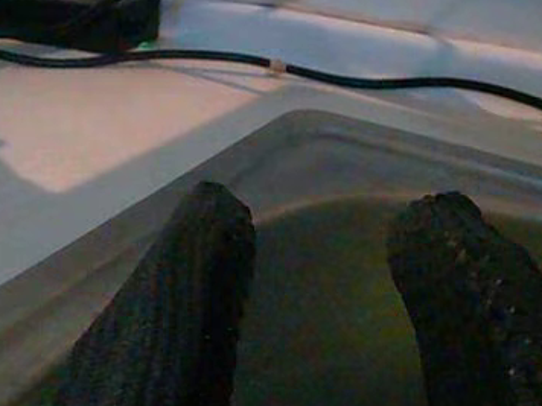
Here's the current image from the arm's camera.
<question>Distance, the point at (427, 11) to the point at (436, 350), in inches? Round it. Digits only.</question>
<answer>11</answer>
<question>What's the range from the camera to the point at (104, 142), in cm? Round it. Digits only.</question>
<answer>29</answer>
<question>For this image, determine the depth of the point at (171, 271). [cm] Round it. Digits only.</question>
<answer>8</answer>
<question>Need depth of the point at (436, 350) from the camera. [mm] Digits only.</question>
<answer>86</answer>
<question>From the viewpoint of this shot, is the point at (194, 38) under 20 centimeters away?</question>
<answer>No.</answer>
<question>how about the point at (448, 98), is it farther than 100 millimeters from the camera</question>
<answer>Yes.</answer>
